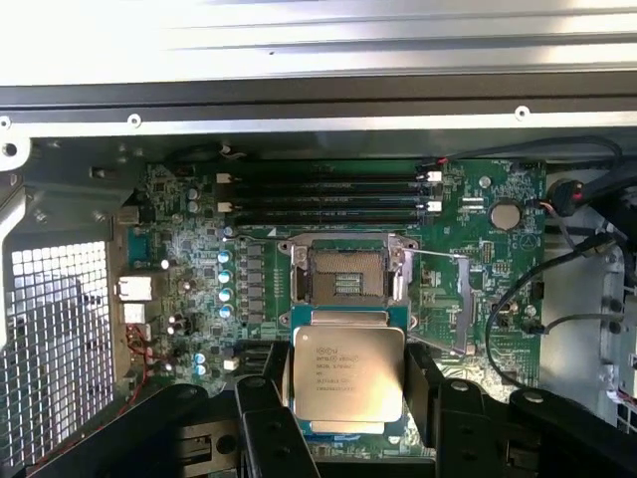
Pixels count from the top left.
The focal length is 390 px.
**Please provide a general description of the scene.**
The photo looks into an open metal computer case containing a green circuit board with memory slots, cables and various small components. In the foreground, black gripper fingers hold a processor with a metallic lid close to an open processor socket.

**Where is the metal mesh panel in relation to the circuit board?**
To the left of it.

**Range to the empty socket @ (348, 272)? No need to be exact.**
roughly 29 centimeters

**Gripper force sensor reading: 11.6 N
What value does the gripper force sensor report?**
11.6 N.

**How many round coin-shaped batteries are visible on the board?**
One.

